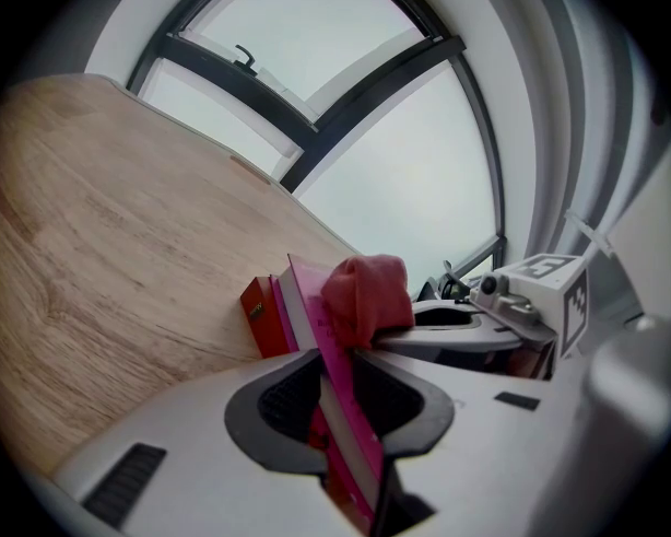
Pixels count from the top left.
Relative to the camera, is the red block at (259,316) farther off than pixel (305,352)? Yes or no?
Yes
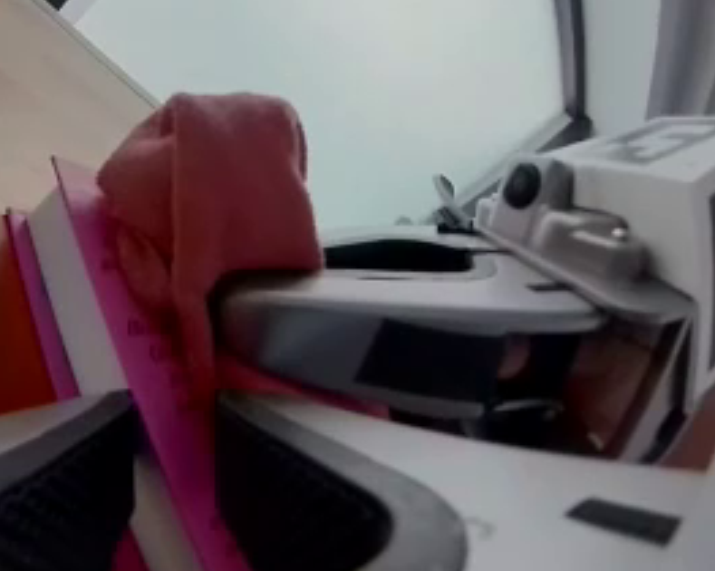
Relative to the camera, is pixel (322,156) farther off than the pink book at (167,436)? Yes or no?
Yes
